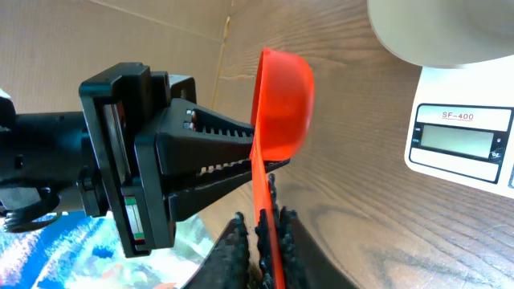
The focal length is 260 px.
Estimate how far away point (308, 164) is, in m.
0.395
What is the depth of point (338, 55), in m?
0.370
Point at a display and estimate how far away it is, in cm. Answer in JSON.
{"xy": [467, 141], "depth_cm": 20.2}
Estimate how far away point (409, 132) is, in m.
0.244
